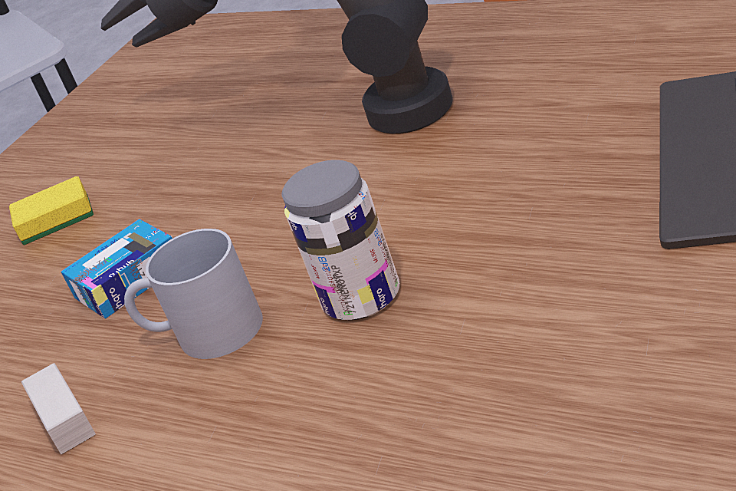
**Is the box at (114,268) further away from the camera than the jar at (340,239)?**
yes

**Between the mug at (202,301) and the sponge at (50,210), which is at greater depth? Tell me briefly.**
Farther: the sponge

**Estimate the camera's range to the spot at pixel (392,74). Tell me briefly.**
Depth: 144 centimeters.

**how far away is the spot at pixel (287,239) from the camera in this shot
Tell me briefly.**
Approximately 136 centimeters.

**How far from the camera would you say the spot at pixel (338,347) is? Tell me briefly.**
About 118 centimeters from the camera.

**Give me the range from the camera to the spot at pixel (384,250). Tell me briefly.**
Roughly 119 centimeters from the viewpoint.

